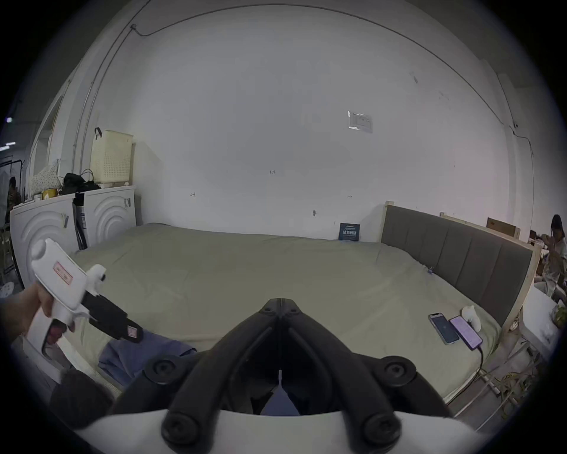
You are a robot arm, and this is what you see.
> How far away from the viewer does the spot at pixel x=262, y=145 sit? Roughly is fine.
45 in.
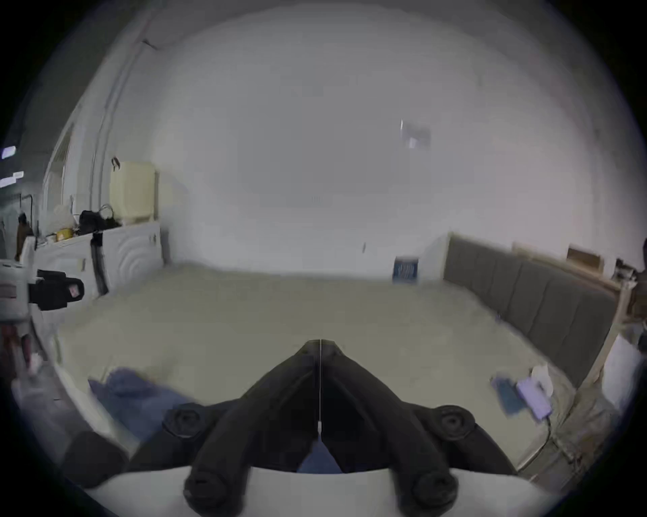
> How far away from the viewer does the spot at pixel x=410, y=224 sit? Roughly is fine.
46 in.
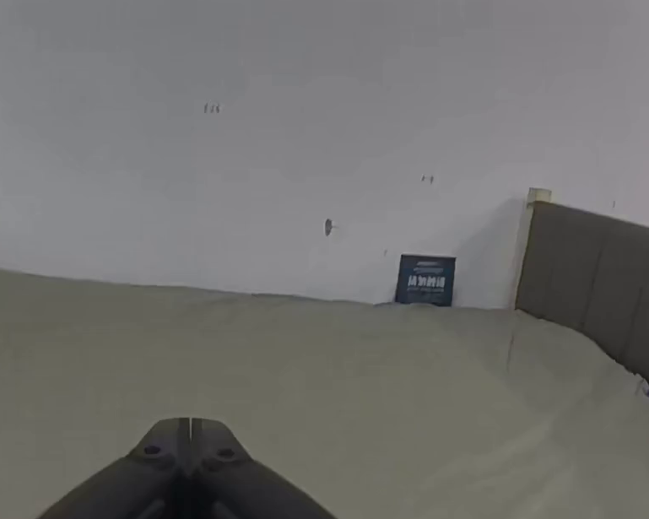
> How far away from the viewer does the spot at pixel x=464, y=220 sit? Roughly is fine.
54 in.
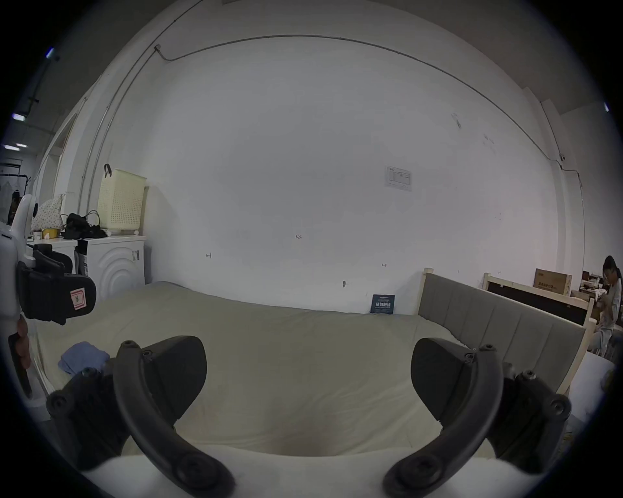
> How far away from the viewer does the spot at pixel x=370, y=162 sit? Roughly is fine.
47 in.
